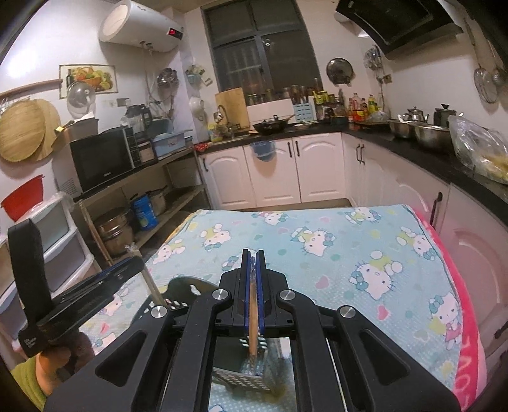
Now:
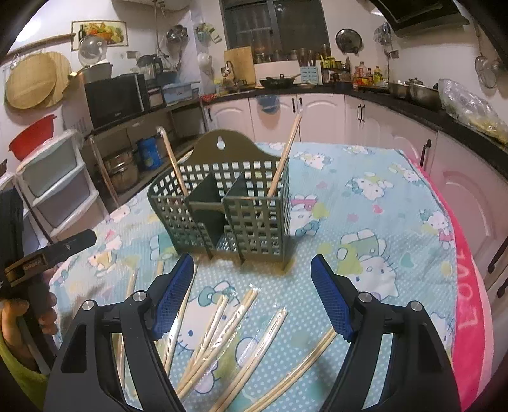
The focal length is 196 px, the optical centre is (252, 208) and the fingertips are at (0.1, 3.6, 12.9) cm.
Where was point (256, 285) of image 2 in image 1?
[248, 410]
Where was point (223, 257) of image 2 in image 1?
[215, 381]
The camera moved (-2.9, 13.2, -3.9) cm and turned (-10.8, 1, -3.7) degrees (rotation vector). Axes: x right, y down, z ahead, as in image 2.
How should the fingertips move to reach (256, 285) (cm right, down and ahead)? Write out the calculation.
Match in image 1: (248, 410)
Lens distortion: too large to triangulate
Depth ≈ 22.8 cm
Right of the camera ≈ 0.5 cm
Down from the camera ≈ 9.5 cm
From the fingertips = (right, down, depth) − fingertips = (0.5, 9.5, 22.8) − (0.1, 3.6, 12.9) = (0.4, 5.9, 9.9) cm
Would closing now pinch that exact spot? no
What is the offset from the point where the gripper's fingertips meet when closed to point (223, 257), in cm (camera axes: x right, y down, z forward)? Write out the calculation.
Match in image 1: (215, 381)
Lens distortion: too large to triangulate
Depth ≈ 27.3 cm
Right of the camera ≈ -4.1 cm
Down from the camera ≈ 7.1 cm
From the fingertips = (right, down, depth) − fingertips = (-4.1, 7.1, 27.3) − (0.1, 3.6, 12.9) = (-4.2, 3.5, 14.4) cm
Would closing now pinch that exact spot? no
